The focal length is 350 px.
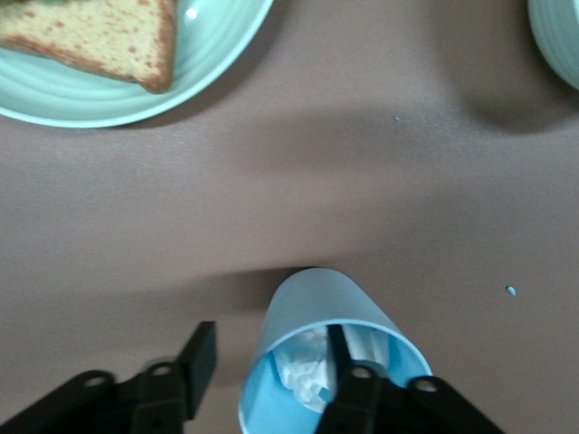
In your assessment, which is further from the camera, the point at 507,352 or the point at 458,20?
the point at 507,352

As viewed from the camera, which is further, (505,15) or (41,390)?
(41,390)

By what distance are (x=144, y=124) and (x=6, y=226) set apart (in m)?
0.097

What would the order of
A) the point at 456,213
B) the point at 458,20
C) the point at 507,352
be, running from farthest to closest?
the point at 507,352 → the point at 456,213 → the point at 458,20

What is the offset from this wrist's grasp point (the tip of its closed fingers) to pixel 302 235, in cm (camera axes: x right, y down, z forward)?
(1.6, -5.4, 4.2)

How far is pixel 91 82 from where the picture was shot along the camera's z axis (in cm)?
17.2

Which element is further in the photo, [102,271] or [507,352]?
[507,352]

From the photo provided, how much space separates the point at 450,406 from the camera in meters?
0.097

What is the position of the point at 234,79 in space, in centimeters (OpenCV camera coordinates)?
(-3.0, -7.5, 18.5)

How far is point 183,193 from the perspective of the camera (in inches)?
7.73

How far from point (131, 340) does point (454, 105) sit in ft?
0.773

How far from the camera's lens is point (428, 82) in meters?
0.192

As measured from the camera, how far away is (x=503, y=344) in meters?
0.234

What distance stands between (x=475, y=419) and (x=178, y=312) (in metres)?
0.168

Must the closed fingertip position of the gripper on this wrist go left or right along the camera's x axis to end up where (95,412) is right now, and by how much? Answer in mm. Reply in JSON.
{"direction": "left", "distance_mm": 47}

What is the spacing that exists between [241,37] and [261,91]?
3.4cm

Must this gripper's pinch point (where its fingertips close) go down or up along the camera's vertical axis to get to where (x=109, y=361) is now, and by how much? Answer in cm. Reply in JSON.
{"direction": "down", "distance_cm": 2.5}

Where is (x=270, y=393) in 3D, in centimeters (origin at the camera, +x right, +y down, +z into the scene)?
(-1.0, 8.4, 17.0)

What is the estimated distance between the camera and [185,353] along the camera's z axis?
12.8 centimetres

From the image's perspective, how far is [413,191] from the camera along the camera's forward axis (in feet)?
0.673

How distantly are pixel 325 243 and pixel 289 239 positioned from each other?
22 mm

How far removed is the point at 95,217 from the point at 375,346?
6.50 inches

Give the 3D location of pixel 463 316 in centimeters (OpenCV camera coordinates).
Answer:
(11.1, 6.2, 22.7)

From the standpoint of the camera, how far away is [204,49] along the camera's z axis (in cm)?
17.0

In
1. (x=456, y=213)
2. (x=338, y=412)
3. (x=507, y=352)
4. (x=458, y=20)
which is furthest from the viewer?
(x=507, y=352)

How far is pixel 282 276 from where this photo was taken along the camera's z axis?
21.1cm

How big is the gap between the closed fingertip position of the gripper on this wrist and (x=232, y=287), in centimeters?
5.8
